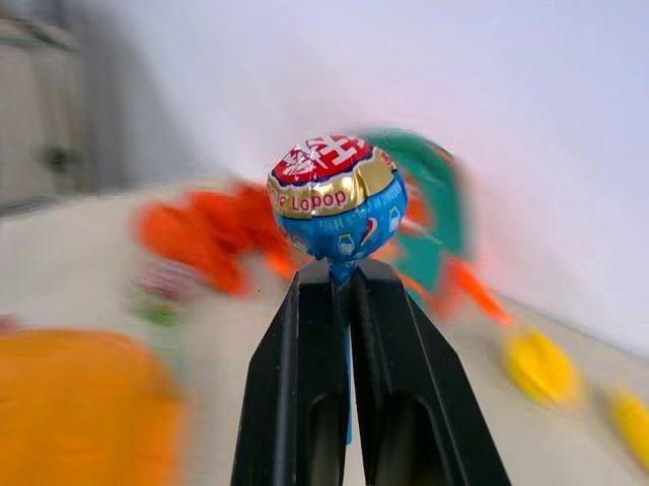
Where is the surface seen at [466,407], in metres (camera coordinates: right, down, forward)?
(0.022, 0.025, 0.060)

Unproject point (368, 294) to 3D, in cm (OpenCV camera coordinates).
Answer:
(1.0, 1.0, 7.7)

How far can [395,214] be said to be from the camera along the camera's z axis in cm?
8.4

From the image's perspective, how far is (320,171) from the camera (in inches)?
3.20

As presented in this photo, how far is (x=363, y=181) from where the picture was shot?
81 mm

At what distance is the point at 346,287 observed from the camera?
0.278ft

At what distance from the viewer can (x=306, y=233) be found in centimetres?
8.2

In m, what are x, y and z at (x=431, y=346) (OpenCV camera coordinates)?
(0.019, 0.018, 0.067)

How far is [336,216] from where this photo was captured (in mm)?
79

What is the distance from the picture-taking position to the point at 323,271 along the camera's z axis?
0.279ft

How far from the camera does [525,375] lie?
43.3cm

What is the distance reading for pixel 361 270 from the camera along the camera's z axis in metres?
0.084
